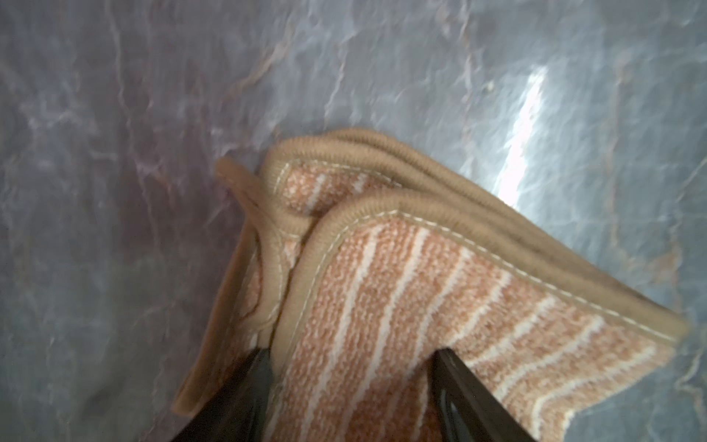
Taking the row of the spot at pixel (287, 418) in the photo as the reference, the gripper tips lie above it.
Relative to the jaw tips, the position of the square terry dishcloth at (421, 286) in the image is higher.
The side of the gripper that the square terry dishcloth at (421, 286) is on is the right.
